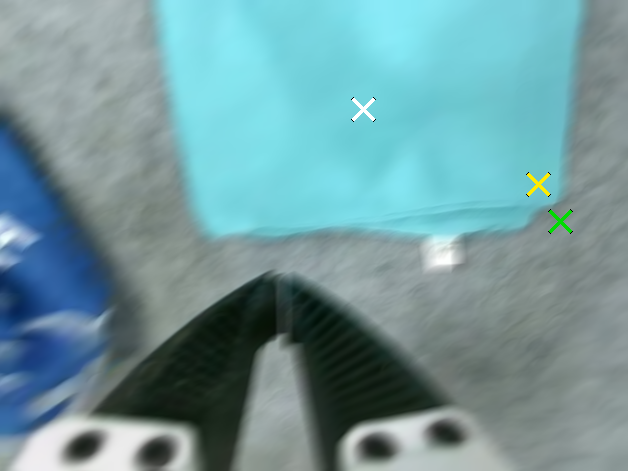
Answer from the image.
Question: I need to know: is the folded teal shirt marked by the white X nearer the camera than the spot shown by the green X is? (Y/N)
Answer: Y.

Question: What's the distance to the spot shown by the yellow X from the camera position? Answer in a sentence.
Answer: From where the picture was taken, the spot shown by the yellow X is about 18.9 centimetres away.

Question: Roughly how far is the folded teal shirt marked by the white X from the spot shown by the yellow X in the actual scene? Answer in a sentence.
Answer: A string stretched from the folded teal shirt marked by the white X to the spot shown by the yellow X would measure 8.0 centimetres.

